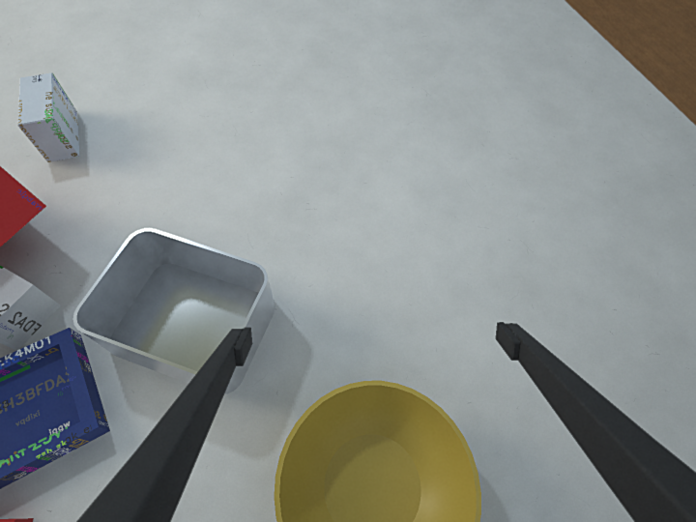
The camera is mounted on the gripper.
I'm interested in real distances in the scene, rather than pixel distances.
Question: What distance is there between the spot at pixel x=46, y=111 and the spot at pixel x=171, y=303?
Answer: 20 cm

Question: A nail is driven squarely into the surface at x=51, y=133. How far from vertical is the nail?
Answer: 90 deg

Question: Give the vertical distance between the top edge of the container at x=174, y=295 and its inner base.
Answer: 5 cm

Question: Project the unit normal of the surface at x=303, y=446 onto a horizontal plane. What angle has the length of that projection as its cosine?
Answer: 31 deg

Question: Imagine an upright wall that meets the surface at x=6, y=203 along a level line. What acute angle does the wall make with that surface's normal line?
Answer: 64 deg

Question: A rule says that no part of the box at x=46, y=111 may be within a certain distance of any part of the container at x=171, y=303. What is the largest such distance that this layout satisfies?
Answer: 15 cm

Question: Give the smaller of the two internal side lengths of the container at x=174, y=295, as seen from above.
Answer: 8 cm

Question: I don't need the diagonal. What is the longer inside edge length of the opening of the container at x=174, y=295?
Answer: 10 cm

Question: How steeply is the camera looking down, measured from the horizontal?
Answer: 60 deg

